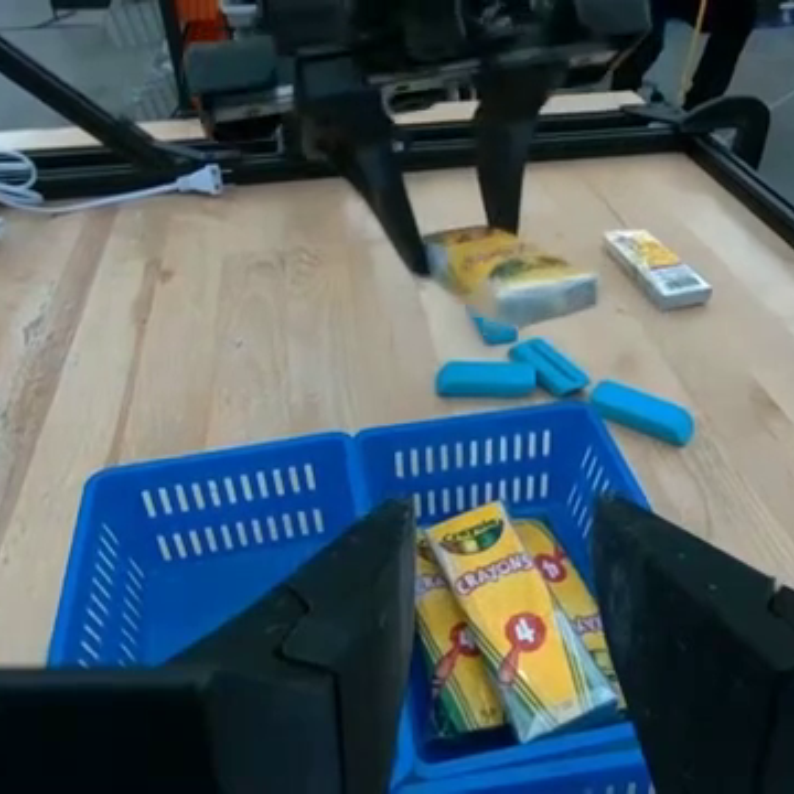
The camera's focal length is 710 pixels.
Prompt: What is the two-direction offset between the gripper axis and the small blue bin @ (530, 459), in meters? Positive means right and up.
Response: [0.037, -0.092]

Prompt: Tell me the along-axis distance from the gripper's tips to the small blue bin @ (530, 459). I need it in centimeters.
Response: 21.6

